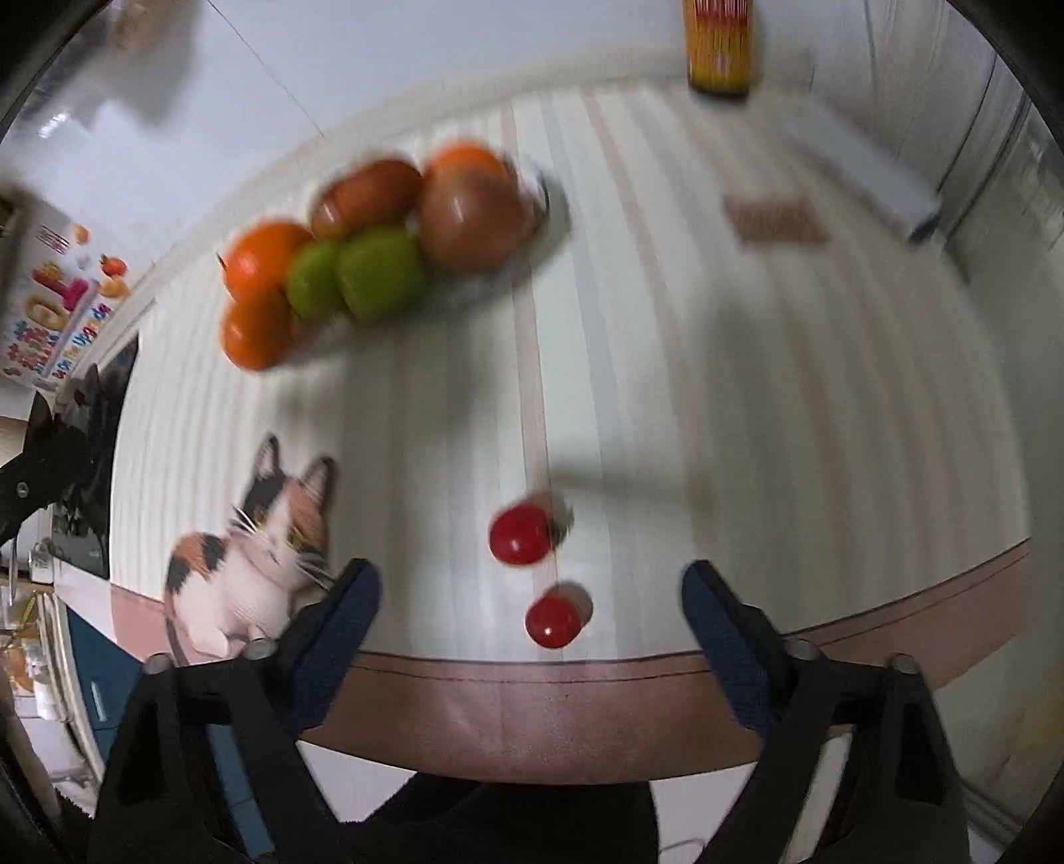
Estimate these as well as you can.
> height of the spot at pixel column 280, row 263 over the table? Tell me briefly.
It's 5.7 centimetres up.
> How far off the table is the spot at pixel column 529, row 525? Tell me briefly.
It's 2.4 centimetres up.
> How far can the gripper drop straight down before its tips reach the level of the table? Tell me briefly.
The drop is 7.6 centimetres.
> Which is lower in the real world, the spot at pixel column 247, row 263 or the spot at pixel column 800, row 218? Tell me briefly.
It's the spot at pixel column 800, row 218.
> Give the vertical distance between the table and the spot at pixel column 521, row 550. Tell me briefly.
Its height is 2.4 centimetres.
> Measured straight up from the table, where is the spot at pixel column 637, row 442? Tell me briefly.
It's 0.0 centimetres up.
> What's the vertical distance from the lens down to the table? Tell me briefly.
The camera is at 20.7 centimetres.
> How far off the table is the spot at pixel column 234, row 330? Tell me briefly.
It's 7.0 centimetres up.
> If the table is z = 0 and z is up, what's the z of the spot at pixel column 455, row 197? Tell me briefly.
It's 7.5 centimetres up.
